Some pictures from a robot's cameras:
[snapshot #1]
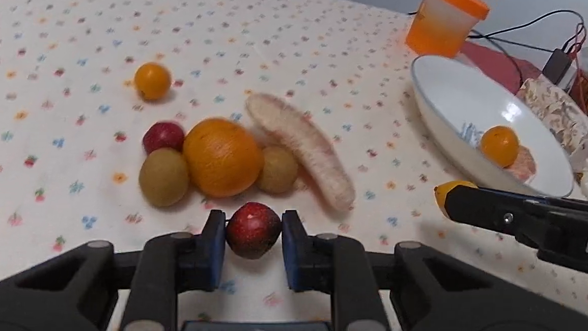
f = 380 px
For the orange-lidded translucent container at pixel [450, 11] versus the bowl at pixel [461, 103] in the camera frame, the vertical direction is up.
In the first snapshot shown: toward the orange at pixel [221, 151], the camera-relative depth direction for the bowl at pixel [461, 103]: closer
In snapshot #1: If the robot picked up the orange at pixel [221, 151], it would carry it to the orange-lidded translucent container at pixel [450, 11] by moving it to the right in the frame.
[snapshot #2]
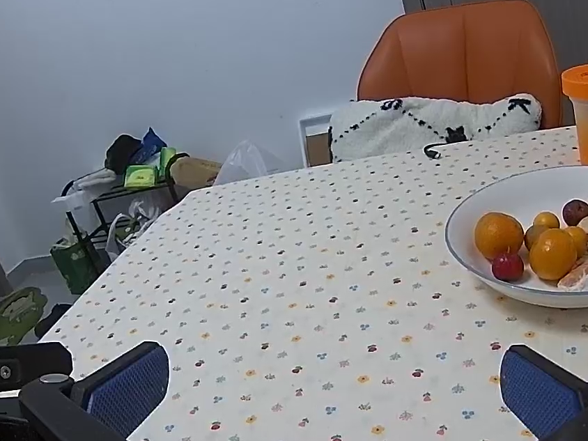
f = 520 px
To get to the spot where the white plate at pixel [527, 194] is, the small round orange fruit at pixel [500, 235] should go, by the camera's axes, 5 cm to the right, 4 cm up and 7 cm forward.
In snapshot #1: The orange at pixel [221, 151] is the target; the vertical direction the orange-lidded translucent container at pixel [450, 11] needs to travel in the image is down.
